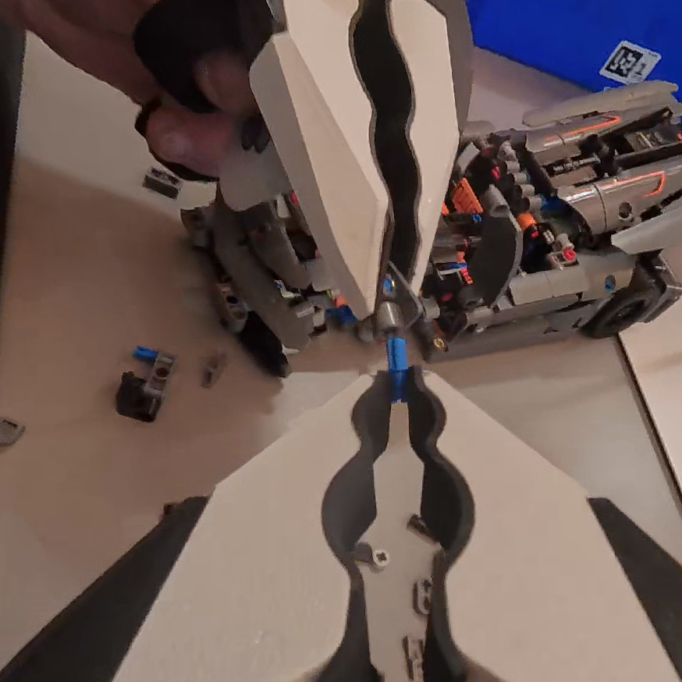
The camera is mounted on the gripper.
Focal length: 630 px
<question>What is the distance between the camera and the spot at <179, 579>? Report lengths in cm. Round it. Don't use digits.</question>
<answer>Eight centimetres.</answer>
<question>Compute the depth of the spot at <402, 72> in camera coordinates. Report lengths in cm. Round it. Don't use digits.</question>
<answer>Nineteen centimetres.</answer>
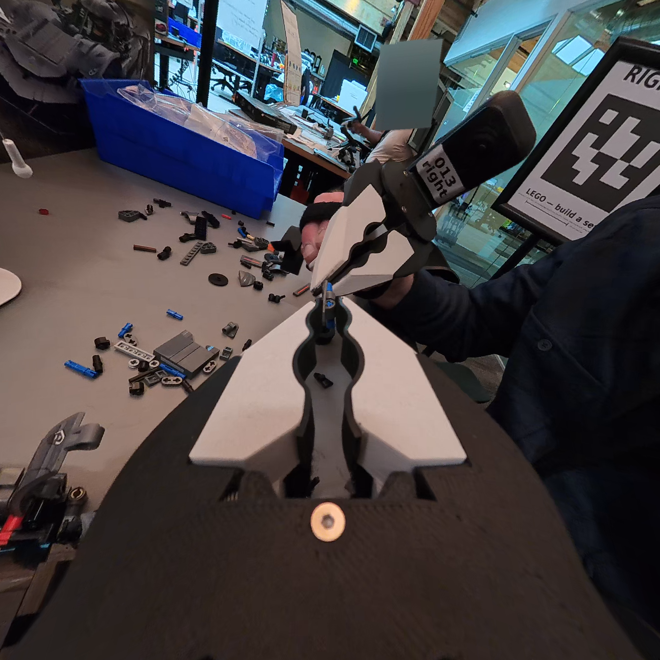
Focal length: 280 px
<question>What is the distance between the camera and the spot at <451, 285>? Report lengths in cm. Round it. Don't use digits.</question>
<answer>Forty-five centimetres.</answer>
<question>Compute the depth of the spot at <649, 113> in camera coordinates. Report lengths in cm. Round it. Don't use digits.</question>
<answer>Forty-eight centimetres.</answer>
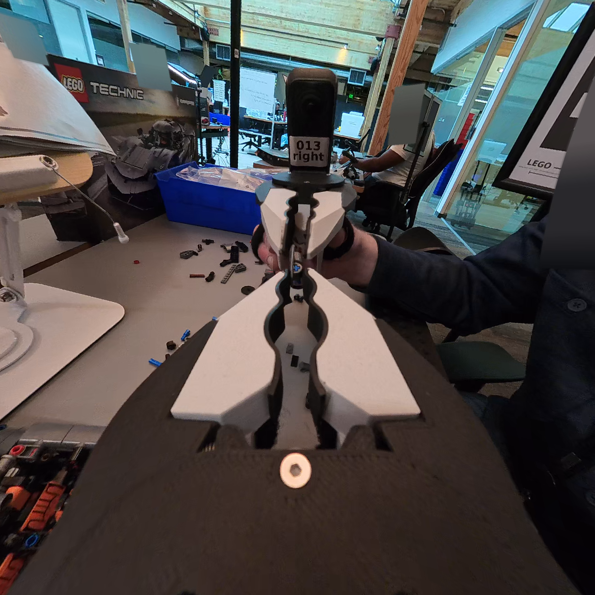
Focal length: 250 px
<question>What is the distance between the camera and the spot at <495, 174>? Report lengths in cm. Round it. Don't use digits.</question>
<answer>Three hundred seventy-two centimetres.</answer>
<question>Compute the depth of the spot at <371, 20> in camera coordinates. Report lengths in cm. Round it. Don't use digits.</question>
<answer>Four hundred ninety-five centimetres.</answer>
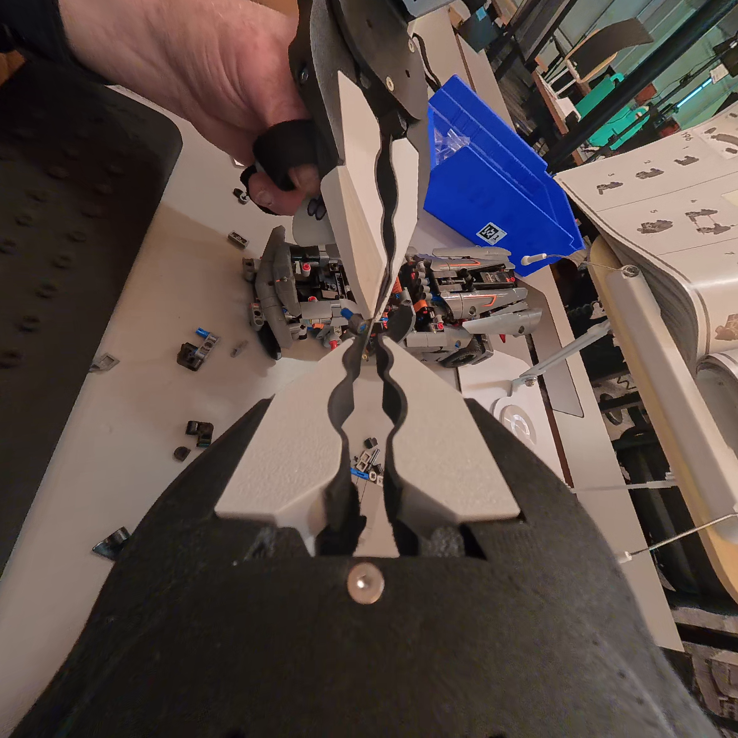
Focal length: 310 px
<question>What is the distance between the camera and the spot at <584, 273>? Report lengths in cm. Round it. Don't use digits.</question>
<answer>Two hundred ten centimetres.</answer>
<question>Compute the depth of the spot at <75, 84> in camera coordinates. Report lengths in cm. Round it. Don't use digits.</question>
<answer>Twenty-three centimetres.</answer>
